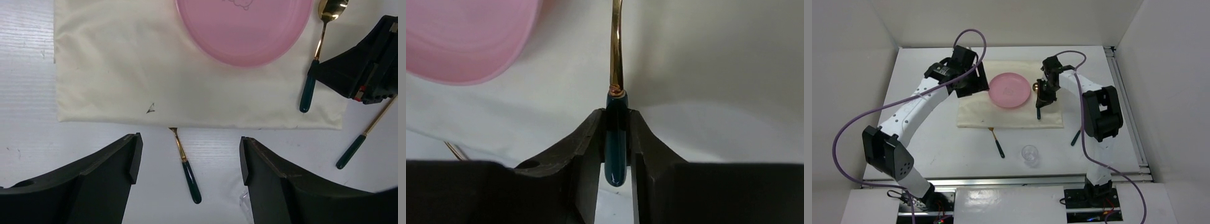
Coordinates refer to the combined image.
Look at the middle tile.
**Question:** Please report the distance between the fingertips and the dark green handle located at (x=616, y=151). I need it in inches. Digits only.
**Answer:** 0.9

